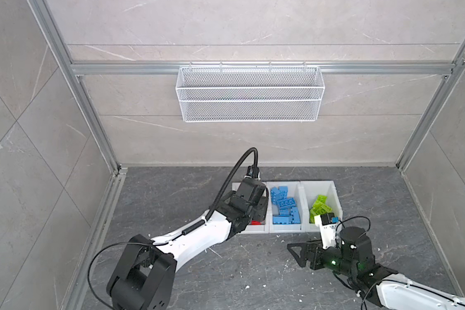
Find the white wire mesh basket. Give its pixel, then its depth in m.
(299, 100), 0.896 m
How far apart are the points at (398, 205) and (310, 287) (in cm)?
48.5
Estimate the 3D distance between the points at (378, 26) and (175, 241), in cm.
82.1
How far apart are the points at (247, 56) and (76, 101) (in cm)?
58.2
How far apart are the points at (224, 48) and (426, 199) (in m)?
0.91
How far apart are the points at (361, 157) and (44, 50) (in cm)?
115.3
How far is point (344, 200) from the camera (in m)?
1.12
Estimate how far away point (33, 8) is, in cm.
78.9
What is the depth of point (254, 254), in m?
0.98
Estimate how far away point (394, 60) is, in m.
0.93
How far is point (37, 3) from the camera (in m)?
0.79
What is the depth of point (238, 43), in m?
0.89
